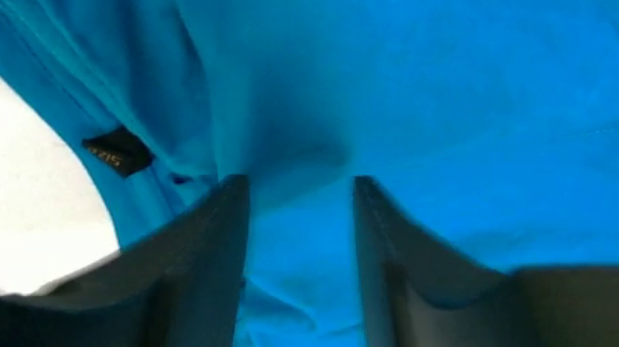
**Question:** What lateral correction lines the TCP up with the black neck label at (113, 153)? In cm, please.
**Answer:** left 5.9 centimetres

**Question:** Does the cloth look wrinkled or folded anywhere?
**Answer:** Yes, it has folds

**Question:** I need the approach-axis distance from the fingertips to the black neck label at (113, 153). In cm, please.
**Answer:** roughly 1.8 centimetres

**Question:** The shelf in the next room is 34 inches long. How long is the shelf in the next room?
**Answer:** The shelf in the next room is 34 inches long.

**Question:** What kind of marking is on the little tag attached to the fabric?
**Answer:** Light lettering or digits

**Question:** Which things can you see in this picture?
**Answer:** Blue fabric, a small black tag, dark gripper fingers, a white surface

